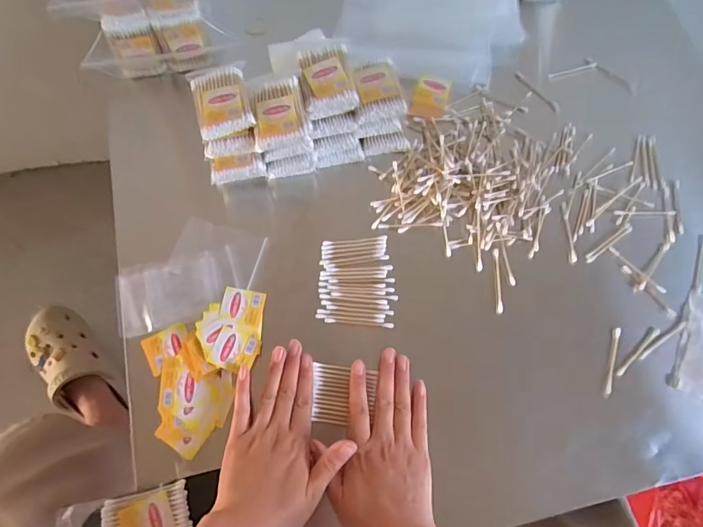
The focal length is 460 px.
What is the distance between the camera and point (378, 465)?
0.415 m

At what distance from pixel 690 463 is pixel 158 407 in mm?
515

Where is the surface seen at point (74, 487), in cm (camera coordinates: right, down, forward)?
(-32.6, 26.3, 52.3)

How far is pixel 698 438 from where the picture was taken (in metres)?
0.464

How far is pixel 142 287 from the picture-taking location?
0.474 meters

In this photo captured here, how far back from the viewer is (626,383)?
48.0 centimetres

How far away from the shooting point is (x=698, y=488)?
83.6 centimetres

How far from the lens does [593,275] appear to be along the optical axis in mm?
516

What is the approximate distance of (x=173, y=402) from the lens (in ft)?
1.449

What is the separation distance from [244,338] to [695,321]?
479mm

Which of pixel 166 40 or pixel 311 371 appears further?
pixel 166 40

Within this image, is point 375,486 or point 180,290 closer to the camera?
point 375,486

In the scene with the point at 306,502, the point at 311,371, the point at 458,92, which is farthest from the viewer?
the point at 458,92

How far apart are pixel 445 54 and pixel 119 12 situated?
38.4 cm

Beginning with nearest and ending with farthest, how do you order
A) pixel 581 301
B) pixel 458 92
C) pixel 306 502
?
pixel 306 502, pixel 581 301, pixel 458 92

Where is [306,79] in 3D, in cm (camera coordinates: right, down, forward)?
(-4.9, -19.4, 48.0)

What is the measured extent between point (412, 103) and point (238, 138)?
225 mm

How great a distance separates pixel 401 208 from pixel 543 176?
0.584 feet

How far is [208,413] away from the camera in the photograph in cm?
44.3

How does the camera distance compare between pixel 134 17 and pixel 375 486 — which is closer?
pixel 375 486

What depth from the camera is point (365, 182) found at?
1.754 ft

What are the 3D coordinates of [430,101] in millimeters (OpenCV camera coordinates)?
(95, -197, 562)

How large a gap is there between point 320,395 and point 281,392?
39mm
